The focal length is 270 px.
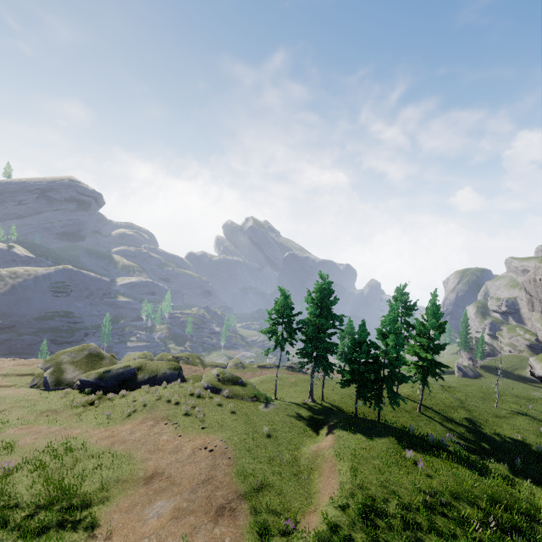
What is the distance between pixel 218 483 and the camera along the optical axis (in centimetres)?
1689

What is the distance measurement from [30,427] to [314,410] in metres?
25.9

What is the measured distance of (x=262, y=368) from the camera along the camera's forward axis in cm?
6625

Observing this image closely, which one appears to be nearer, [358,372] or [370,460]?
[370,460]

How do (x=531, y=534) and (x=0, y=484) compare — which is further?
(x=0, y=484)

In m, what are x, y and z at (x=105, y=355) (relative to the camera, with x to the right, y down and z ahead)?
(-23.77, 12.10, 38.91)

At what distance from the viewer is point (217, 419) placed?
23.9m

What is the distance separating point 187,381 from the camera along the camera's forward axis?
99.9 ft

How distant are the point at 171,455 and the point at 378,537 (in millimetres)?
13974

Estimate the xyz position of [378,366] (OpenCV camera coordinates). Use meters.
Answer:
(9.39, 8.36, 23.77)

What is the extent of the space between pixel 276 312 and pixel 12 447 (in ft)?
76.7

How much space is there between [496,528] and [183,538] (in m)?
15.4

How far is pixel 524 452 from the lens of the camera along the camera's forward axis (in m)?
24.5

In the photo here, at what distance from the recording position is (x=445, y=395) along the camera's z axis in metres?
34.6

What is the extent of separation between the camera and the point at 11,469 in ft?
59.3

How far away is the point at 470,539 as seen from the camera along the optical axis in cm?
1242

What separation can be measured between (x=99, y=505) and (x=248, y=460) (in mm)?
8931

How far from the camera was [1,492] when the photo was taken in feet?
51.1

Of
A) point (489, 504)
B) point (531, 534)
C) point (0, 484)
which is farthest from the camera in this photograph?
point (0, 484)

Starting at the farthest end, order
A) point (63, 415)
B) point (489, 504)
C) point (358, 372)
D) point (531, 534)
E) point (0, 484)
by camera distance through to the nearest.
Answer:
1. point (63, 415)
2. point (358, 372)
3. point (0, 484)
4. point (489, 504)
5. point (531, 534)

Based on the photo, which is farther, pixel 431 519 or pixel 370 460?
pixel 370 460

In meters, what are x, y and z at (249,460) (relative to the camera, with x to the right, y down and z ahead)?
(-1.52, 13.36, 19.12)

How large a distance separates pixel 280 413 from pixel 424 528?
13.9 meters
